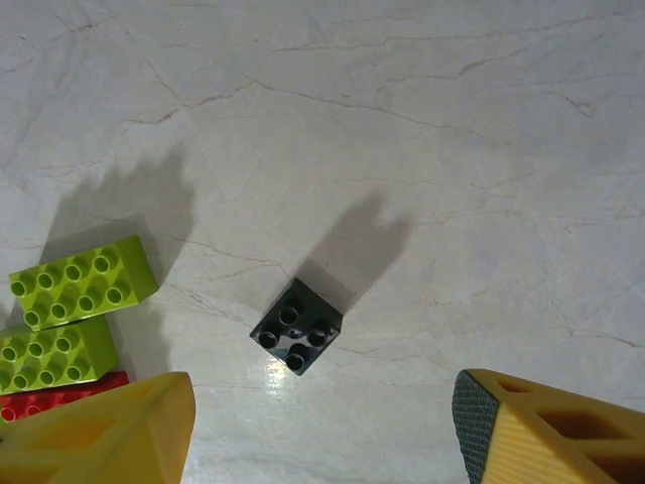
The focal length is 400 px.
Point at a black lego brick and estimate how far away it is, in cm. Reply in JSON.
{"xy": [300, 325], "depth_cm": 18.2}
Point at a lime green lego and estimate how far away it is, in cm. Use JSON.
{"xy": [104, 279], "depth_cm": 19.0}
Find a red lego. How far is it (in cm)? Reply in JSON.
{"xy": [25, 403], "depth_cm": 21.2}
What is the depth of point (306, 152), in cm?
18.4
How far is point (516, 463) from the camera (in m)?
0.067
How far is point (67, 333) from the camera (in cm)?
19.9
